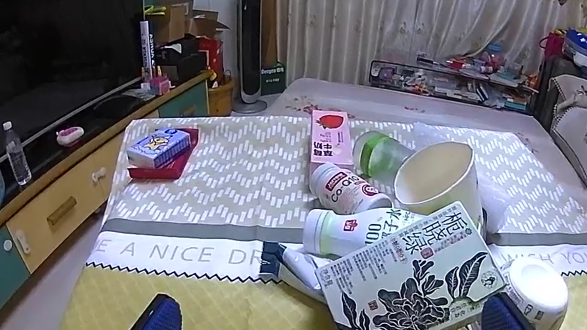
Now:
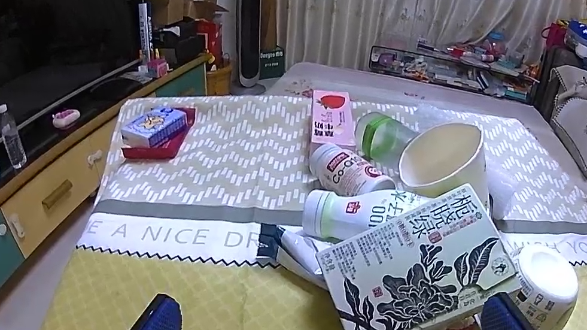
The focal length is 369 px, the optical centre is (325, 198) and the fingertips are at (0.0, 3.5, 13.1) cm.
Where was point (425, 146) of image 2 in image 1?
[419, 165]
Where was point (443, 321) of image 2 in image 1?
out of view
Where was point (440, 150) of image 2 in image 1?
[433, 168]
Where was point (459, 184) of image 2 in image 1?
[450, 201]
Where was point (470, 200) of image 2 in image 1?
[460, 217]
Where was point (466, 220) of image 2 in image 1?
[456, 236]
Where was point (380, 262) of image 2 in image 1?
[375, 277]
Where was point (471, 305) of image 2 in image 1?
[461, 316]
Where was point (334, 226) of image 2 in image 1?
[333, 243]
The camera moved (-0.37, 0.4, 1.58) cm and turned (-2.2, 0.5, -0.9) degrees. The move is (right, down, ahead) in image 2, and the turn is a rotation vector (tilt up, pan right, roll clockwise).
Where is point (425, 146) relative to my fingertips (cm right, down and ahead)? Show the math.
Same point in image 1: (419, 165)
Lens distortion: small
With the camera's turn undone = (419, 165) rotated by (2.2, -0.5, 0.9) degrees = (417, 152)
Shift in x = 417 - 425 = -8 px, too small to triangulate
Estimated depth ≈ 32.1 cm
Right of the camera ≈ 9.0 cm
Down from the camera ≈ -4.7 cm
Offset = (right, down, depth) - fingertips = (9.0, -4.7, 32.1) - (0.0, 3.5, 13.1) = (9.0, -8.2, 19.0) cm
If I closed now, would that point be between the fingertips? no
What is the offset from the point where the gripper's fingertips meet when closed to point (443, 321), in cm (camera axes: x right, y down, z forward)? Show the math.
Same point in image 1: out of view, so can't triangulate
Estimated depth ≈ 21.5 cm
Right of the camera ≈ 7.5 cm
Down from the camera ≈ 7.8 cm
Offset = (right, down, depth) - fingertips = (7.5, 7.8, 21.5) - (0.0, 3.5, 13.1) = (7.5, 4.3, 8.4) cm
If I closed now, would that point be between the fingertips? no
